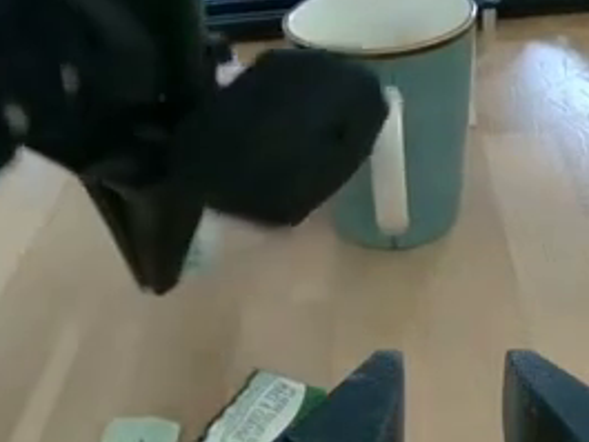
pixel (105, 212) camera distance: 29 cm
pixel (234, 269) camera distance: 40 cm
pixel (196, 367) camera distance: 34 cm
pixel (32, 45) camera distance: 21 cm
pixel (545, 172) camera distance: 44 cm
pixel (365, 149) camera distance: 22 cm
